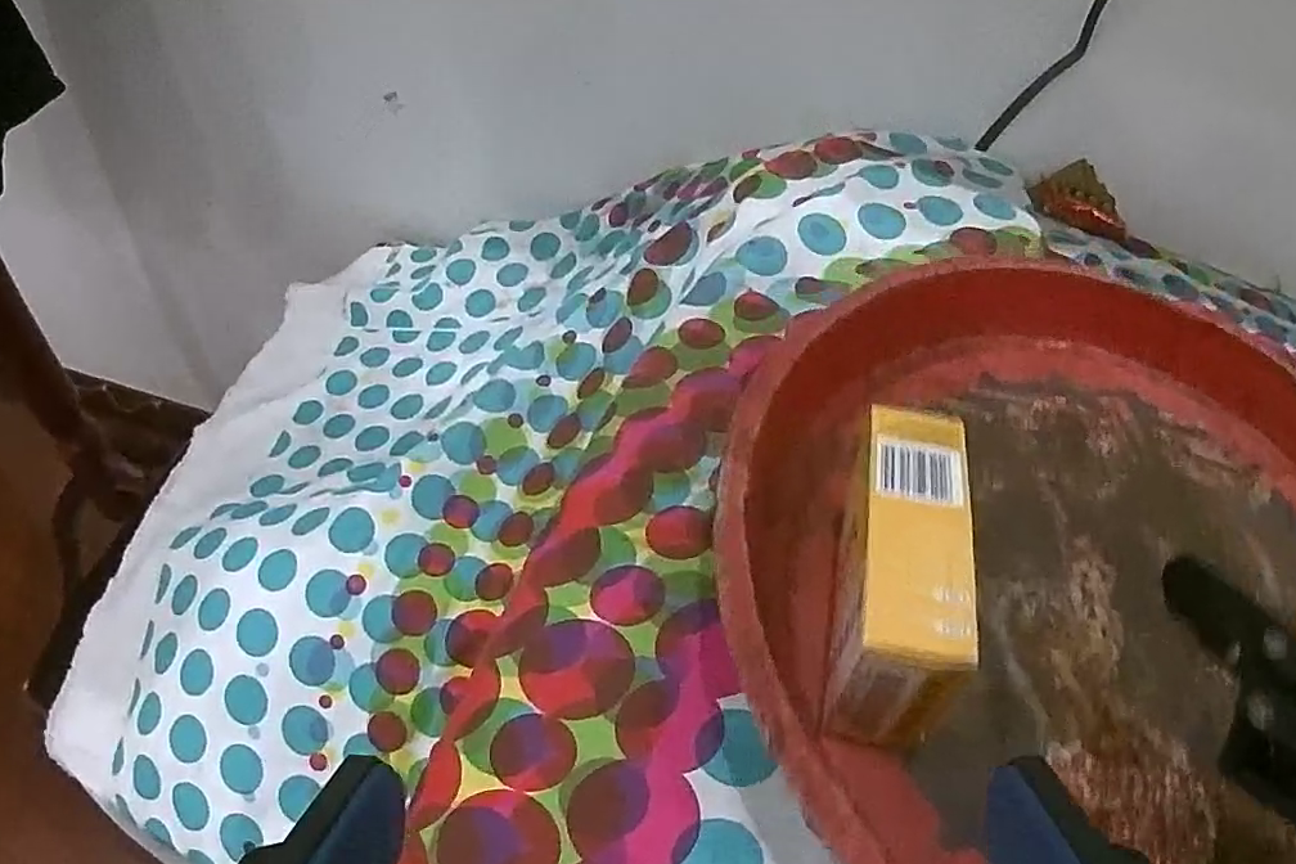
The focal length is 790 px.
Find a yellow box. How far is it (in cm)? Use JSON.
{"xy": [901, 658], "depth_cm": 17.2}
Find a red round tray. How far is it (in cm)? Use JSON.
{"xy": [937, 333], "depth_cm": 29.4}
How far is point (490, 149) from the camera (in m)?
0.544
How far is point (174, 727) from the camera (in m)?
0.336
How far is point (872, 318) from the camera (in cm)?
27.1
